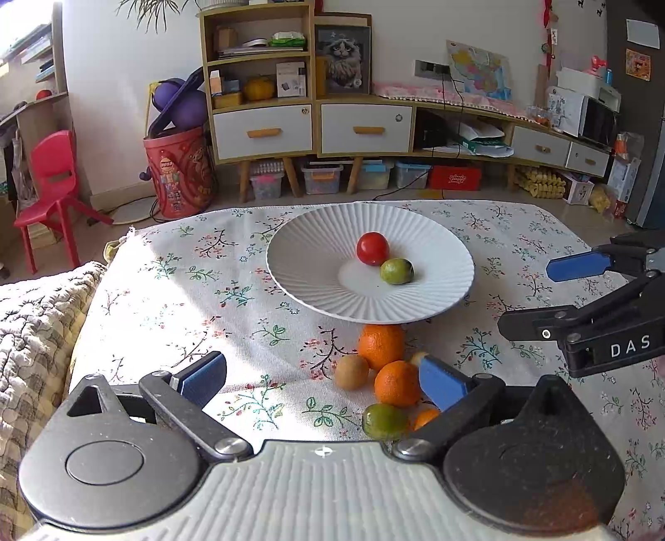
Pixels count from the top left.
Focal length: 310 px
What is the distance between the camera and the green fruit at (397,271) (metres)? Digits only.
0.303
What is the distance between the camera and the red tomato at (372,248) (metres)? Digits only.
0.328
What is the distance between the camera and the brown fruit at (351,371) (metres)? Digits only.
0.223
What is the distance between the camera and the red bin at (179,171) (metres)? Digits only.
1.037
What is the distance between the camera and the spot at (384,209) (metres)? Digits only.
0.380
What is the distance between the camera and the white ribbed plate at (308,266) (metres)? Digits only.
0.318
